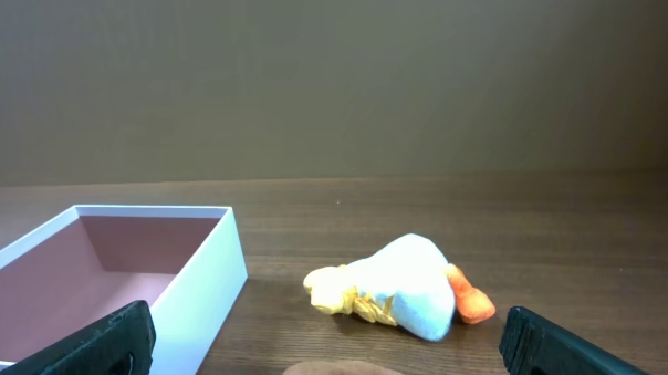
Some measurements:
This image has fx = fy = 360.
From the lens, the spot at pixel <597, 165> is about 58.9 centimeters away.
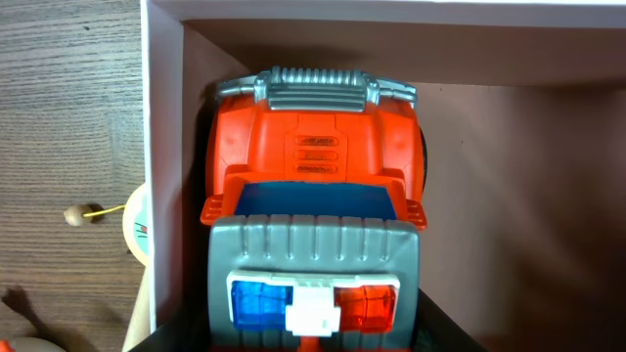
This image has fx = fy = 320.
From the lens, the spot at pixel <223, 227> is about 6.0 centimeters away.
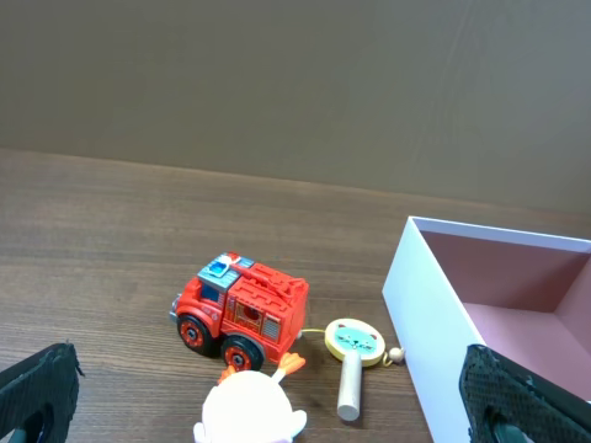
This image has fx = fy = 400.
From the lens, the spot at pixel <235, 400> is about 22.9 centimeters away.
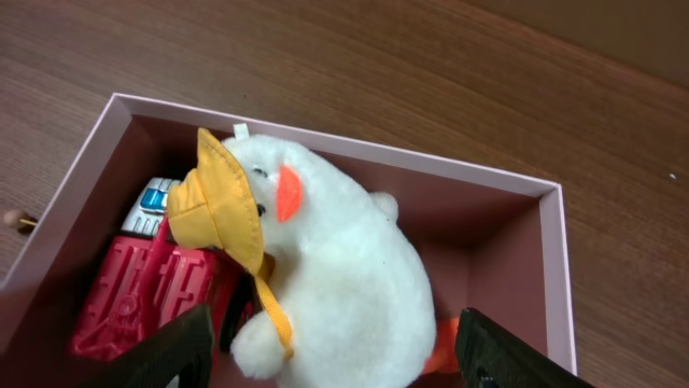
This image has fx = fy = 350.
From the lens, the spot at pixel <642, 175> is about 25.5 centimeters away.
